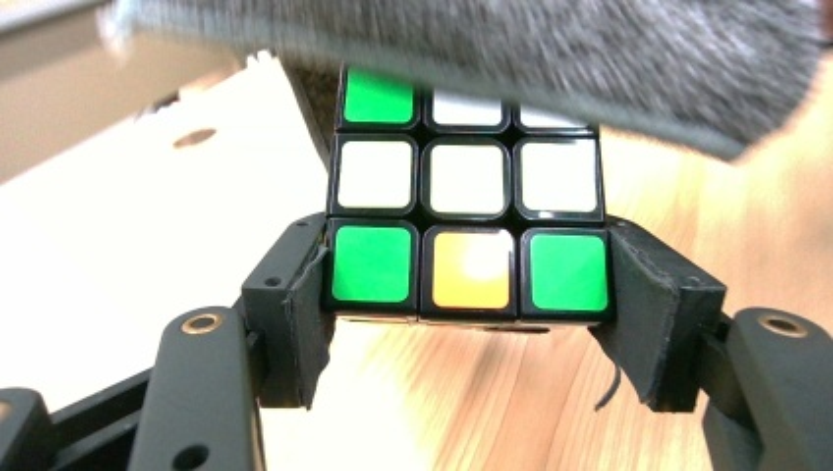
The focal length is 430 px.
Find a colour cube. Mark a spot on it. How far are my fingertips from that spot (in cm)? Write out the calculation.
Where the fingertips would meet: pixel (452, 263), depth ~ 11.4 cm
Colour cube: pixel (466, 230), depth ~ 8.9 cm
Ahead = object depth - fingertip depth = 8.9 - 11.4 = -2.5 cm
Right of the fingertips ~ 0.1 cm
Down from the fingertips ~ -0.8 cm
Total distance = sqrt(ahead**2 + right**2 + down**2) = sqrt((-2.5)**2 + 0.1**2 + (-0.8)**2) = 2.6 cm
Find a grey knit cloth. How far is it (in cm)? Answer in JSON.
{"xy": [684, 71], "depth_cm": 9.4}
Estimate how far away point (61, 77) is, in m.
1.265
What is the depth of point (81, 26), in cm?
128.8
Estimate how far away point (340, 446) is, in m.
0.170
